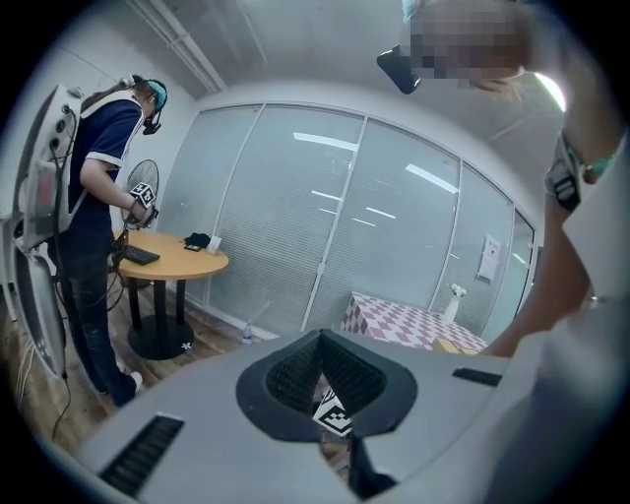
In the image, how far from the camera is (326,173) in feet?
3.811

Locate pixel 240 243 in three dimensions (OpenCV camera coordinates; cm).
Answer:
(-69.4, -9.1, 126.3)

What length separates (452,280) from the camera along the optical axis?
43.79 inches

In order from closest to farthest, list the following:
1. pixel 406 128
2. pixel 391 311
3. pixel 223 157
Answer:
1. pixel 391 311
2. pixel 406 128
3. pixel 223 157

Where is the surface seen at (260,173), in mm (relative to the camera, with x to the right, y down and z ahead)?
(-514, -728, 1208)

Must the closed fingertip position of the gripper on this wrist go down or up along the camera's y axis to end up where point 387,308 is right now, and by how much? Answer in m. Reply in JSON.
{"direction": "down", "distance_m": 0.335}

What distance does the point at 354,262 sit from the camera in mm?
1189

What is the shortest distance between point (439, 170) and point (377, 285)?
125.2cm

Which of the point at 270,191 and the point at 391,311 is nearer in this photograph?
the point at 391,311

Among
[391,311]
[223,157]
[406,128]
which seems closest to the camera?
[391,311]

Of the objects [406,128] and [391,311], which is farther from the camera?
[406,128]

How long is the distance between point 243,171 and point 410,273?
1.777 m

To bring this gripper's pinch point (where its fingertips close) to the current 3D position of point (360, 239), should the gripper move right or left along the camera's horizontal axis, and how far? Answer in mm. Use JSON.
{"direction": "right", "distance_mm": 347}

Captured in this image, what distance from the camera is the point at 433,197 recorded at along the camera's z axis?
1.088 m

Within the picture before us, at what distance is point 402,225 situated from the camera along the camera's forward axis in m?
1.134

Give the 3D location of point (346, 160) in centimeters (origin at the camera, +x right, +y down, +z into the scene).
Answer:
(25.7, -79.6, 113.9)

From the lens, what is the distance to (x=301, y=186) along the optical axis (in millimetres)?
1185

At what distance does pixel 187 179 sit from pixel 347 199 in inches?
70.13

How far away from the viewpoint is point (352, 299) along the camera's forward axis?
103.1cm

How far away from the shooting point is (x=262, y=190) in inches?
47.86

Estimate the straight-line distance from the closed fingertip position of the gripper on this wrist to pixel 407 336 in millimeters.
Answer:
736

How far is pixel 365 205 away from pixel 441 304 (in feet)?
3.896

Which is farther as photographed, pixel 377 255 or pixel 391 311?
pixel 377 255

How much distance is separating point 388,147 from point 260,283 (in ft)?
5.549

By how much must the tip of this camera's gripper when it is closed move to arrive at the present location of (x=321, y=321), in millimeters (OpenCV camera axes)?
(31, 547, 1133)

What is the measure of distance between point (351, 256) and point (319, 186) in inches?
25.19

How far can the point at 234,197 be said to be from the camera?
48.87 inches
